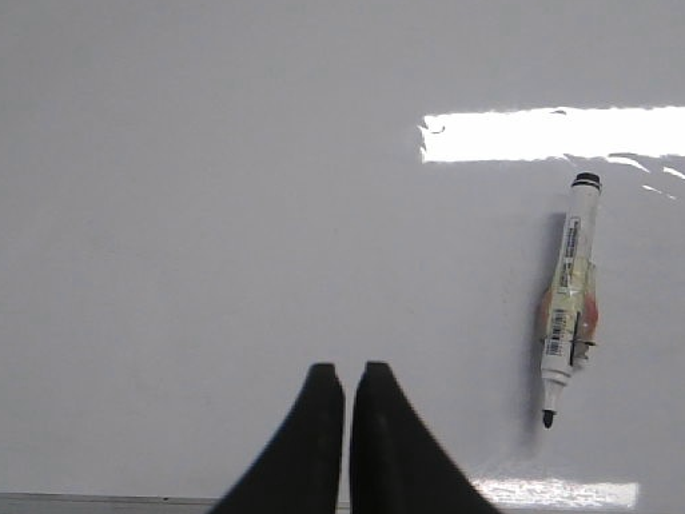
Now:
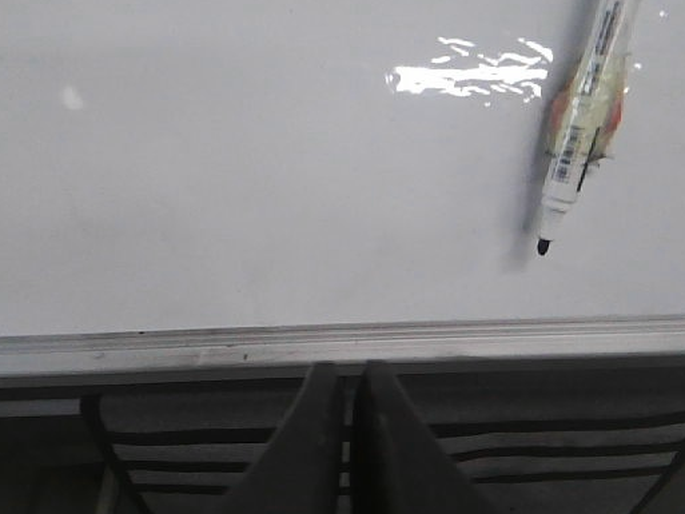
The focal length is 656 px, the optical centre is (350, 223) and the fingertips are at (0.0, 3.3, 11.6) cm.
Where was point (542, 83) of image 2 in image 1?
[530, 294]
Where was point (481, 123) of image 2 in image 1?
[483, 320]
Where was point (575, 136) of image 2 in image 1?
[560, 317]
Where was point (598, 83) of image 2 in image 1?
[572, 276]
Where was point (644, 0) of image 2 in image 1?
[597, 226]
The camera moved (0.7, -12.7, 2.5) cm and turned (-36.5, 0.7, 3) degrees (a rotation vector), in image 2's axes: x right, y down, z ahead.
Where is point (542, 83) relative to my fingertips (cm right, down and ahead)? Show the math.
Same point in image 1: (530, 294)
Lens distortion: small
Corrected for the turn = (530, 294) rotated by (36.5, -0.7, -3) degrees = (540, -172)
Shift in y = -172 - 83 = -255 px
Pixels from centre = -172 - 223 = -395 px
Depth = (focal length * move down - pixels from centre * move ahead) / shift = (656 * (-12.7) - (-395) * 2.5) / (-255) = (-8331.2 - (-987.5)) / (-255) = -7343.7 / (-255) = 28.8 cm
Right of the camera = (x - centre x) * depth / focal length = (542 - 350) * 28.8 / 656 = 8.4 cm
Down from the camera = (y - centre y) * depth / focal length = (83 - 223) * 28.8 / 656 = -6.1 cm
Offset = (right, down, depth) - fingertips = (8.4, -6.1, 28.8) - (0.0, 3.3, 11.6) = (8.4, -9.4, 17.2) cm
Between the fingers? no
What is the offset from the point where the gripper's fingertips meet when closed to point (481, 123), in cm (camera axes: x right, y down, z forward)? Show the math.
Same point in image 1: (483, 320)
Lens distortion: small
Corrected for the turn = (483, 320) rotated by (36.5, -0.7, -3) degrees = (484, -135)
Shift in y = -135 - 123 = -258 px
Pixels from centre = -135 - 223 = -358 px
Depth = (focal length * move down - pixels from centre * move ahead) / shift = (656 * (-12.7) - (-358) * 2.5) / (-258) = (-8331.2 - (-895)) / (-258) = -7436.2 / (-258) = 28.8 cm
Right of the camera = (x - centre x) * depth / focal length = (481 - 350) * 28.8 / 656 = 5.8 cm
Down from the camera = (y - centre y) * depth / focal length = (123 - 223) * 28.8 / 656 = -4.4 cm
Offset = (right, down, depth) - fingertips = (5.8, -4.4, 28.8) - (0.0, 3.3, 11.6) = (5.8, -7.7, 17.2) cm
Between the fingers? no
